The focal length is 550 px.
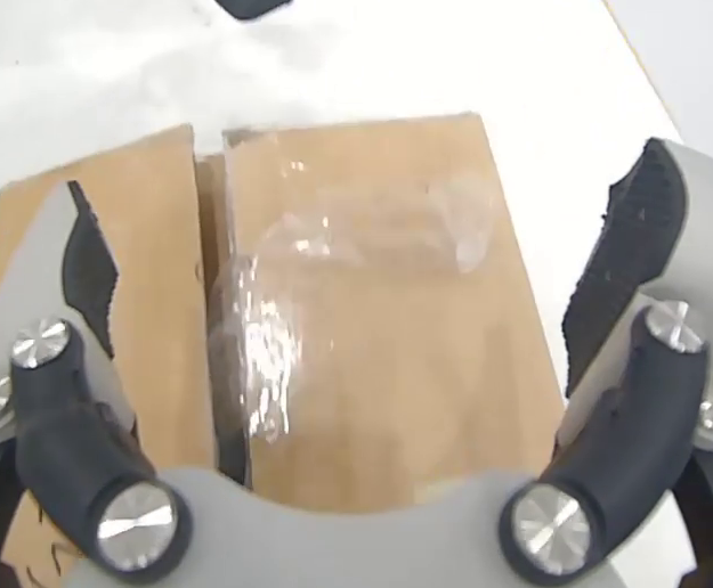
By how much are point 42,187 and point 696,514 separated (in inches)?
11.10

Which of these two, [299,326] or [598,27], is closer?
[299,326]

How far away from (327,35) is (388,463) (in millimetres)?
360

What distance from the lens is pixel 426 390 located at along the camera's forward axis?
22.4 cm

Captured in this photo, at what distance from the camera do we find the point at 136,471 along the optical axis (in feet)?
0.233

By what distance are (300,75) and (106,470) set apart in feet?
1.374

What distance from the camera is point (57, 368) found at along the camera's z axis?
80mm

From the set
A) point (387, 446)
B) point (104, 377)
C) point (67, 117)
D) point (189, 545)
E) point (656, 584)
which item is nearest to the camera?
point (189, 545)

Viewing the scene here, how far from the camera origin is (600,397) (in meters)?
0.078

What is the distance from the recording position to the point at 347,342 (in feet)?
0.752

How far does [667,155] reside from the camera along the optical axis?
0.287ft

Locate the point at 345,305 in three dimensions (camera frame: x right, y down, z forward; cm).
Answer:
(-0.6, 0.4, 23.2)

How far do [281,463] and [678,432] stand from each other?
174mm

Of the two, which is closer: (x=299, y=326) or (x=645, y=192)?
(x=645, y=192)

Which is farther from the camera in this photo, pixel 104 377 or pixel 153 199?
pixel 153 199

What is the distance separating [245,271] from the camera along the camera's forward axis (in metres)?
0.235

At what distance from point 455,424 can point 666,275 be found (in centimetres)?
15.1

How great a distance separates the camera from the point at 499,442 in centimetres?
21.8

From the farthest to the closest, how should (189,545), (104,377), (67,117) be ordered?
(67,117), (104,377), (189,545)

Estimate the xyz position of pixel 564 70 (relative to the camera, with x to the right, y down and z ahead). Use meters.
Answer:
(0.170, -0.180, 0.413)

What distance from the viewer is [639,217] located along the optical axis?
0.294 feet

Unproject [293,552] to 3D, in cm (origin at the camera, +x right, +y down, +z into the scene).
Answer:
(-0.7, 2.7, 6.6)

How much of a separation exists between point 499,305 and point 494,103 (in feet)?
0.816
